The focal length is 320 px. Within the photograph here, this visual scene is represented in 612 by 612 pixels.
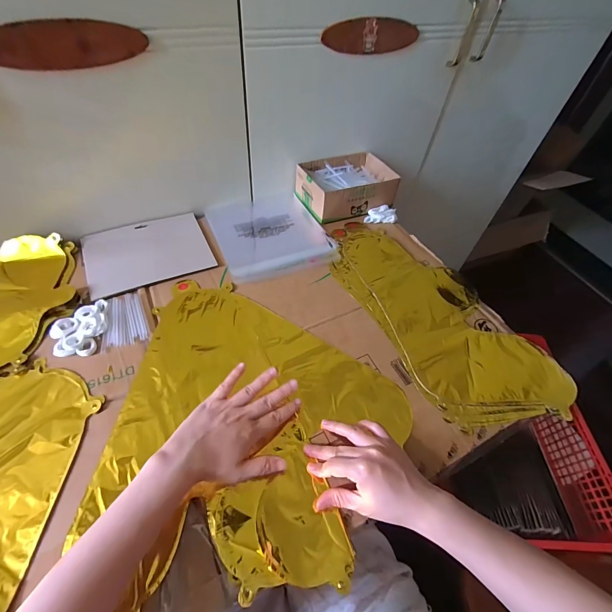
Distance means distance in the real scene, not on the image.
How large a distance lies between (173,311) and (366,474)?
0.353 m

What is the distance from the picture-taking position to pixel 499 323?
0.531 metres

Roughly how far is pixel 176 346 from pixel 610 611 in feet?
1.692

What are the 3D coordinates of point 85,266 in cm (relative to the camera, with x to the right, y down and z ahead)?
(-37.1, -6.6, 54.0)

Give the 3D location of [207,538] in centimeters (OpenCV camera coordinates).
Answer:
(-10.1, 23.9, 33.0)

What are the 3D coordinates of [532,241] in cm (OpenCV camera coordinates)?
(121.1, -34.4, 171.5)

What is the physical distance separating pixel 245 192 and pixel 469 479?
2.457ft

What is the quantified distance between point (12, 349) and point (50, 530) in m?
0.242

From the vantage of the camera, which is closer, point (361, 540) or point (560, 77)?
point (361, 540)

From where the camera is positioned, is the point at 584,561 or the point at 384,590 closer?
the point at 384,590

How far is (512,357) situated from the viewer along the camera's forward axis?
49.2 centimetres

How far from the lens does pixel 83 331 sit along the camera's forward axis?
0.450 metres

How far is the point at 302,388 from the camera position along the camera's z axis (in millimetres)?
435

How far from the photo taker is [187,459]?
1.035ft

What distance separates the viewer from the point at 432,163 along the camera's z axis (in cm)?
141.8

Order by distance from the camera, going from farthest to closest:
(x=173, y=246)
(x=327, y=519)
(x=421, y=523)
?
(x=173, y=246) > (x=327, y=519) > (x=421, y=523)

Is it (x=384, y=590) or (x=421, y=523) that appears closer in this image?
(x=421, y=523)

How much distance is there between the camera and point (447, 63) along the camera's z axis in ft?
2.193

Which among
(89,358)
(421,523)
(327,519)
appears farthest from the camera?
(89,358)

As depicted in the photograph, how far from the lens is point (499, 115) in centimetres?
115.5

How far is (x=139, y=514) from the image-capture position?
0.273m

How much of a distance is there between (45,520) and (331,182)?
0.679 metres

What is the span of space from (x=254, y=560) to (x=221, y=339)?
263mm
